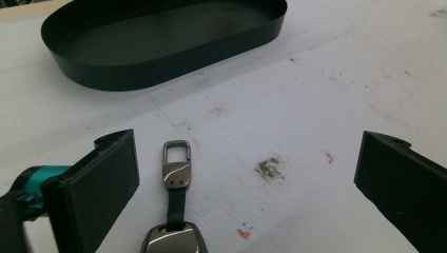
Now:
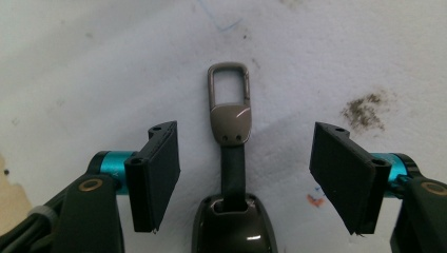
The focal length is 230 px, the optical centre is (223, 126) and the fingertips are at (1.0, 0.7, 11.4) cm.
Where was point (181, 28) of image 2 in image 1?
[149, 125]
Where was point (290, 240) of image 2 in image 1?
out of view
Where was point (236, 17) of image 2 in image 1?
[184, 119]
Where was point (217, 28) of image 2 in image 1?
[172, 125]
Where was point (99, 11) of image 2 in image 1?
[98, 115]
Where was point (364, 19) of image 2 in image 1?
[260, 120]
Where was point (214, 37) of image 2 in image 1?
[170, 129]
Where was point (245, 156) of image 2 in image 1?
[187, 201]
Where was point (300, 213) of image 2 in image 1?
[233, 245]
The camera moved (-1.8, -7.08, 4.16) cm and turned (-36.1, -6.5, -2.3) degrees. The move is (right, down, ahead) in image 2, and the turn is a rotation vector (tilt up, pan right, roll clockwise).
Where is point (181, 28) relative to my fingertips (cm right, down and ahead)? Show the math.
Same point in image 1: (149, 125)
Lens distortion: small
Without the rotation = (149, 125) rotated by (36.1, 6.5, 2.3) degrees = (167, -44)
Parallax in y = -44 − 28 = -72 px
Pixels from centre = -44 − 126 = -170 px
Depth = (focal length × move down − pixels from centre × move ahead) / parallax = (230 × (-7.08) − (-170) × 4.16) / (-72) = (-1628.4 − (-707.2)) / (-72) = -921.2 / (-72) = 12.8 cm
Right of the camera = (x − centre x) × depth / focal length = (181 − 223) × 12.8 / 230 = -2.3 cm
Down from the camera = (y − centre y) × depth / focal length = (28 − 126) × 12.8 / 230 = -5.5 cm
Offset = (right, down, depth) − fingertips = (-2.3, -5.5, 12.8) − (1.0, 0.7, 11.4) = (-3.3, -6.2, 1.4) cm
Would the fingertips close on that exact spot? no
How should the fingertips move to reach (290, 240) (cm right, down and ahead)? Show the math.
Same point in image 1: out of view, so can't triangulate
Estimated depth ≈ 12.2 cm
Right of the camera = (x − centre x) × depth / focal length = (290 − 223) × 12.2 / 230 = 3.6 cm
Down from the camera = (y − centre y) × depth / focal length = (240 − 126) × 12.2 / 230 = 6.0 cm
Offset = (right, down, depth) − fingertips = (3.6, 6.0, 12.2) − (1.0, 0.7, 11.4) = (2.6, 5.3, 0.8) cm
Would the fingertips close on that exact spot? no
